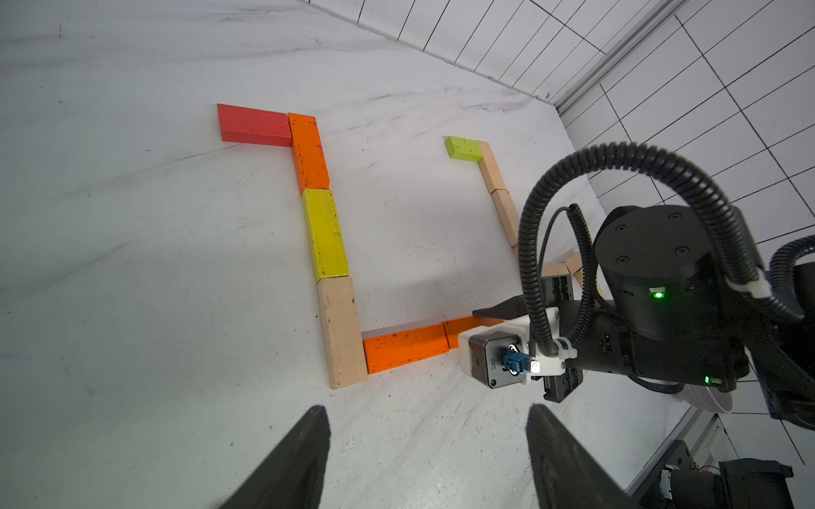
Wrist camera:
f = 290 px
Operator: remaining TCP advance to the red rectangular block at (247, 126), in metres? Roughly is fine.
Robot: 0.23 metres.
Operator: remaining TCP advance to the orange block at (307, 145), in metres? Roughly is fine.
Robot: 0.25 metres.
Operator: remaining TCP advance to the plain wooden block at (335, 289), in metres? Roughly is fine.
Robot: 0.16 metres.
Operator: Looking at the wrist camera feed, what's the up/down separation between the red rectangular block at (247, 126) and the gripper's pointing line, in metres? Roughly is fine.
Robot: 0.07 metres up.
Operator: how far up or down should you move the gripper, in its own frame, to line up on the orange block at (307, 145), in metres? Roughly is fine.
Robot: 0.05 metres up.
